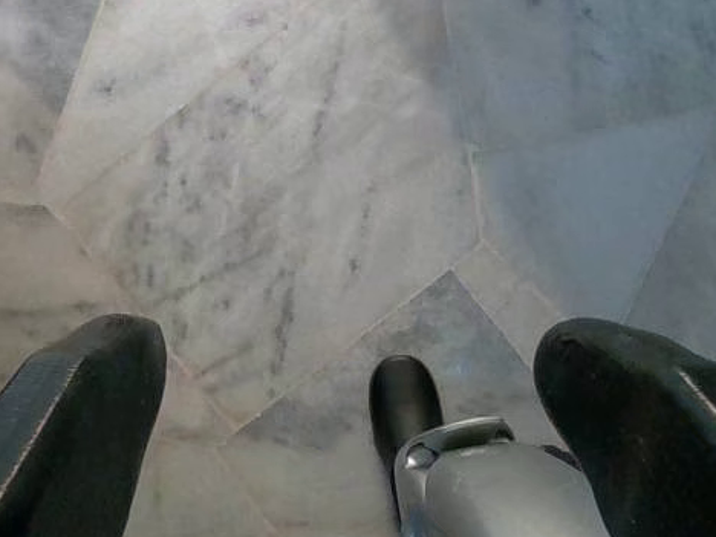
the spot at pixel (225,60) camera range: 0.66 m.
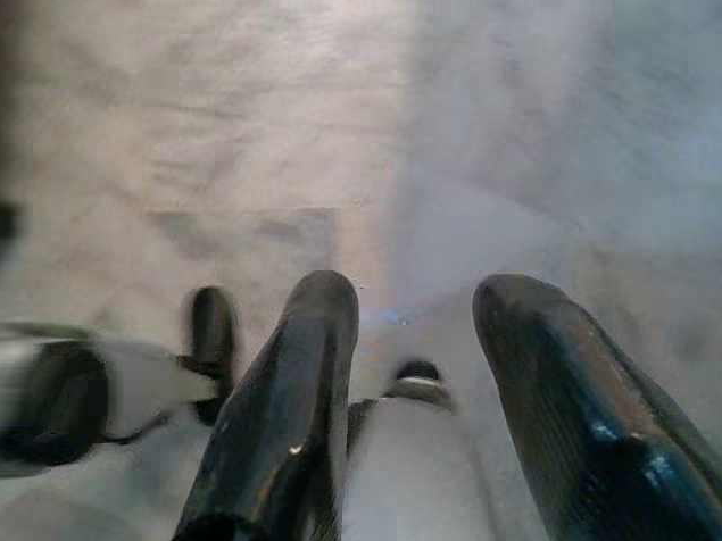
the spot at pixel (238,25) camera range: 0.67 m.
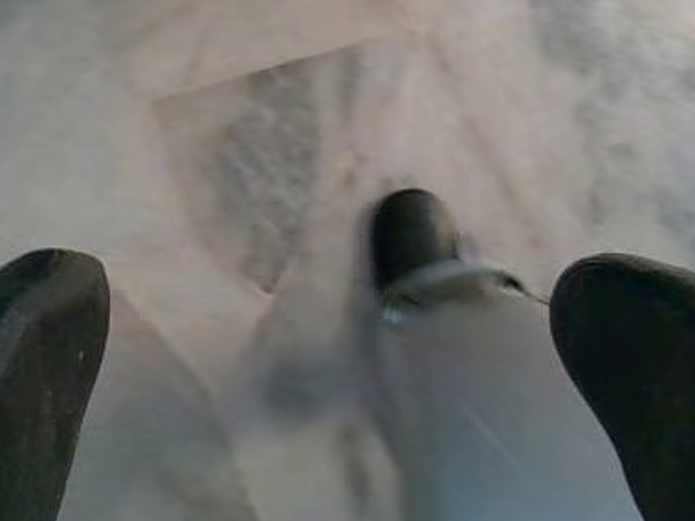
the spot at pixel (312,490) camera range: 0.64 m.
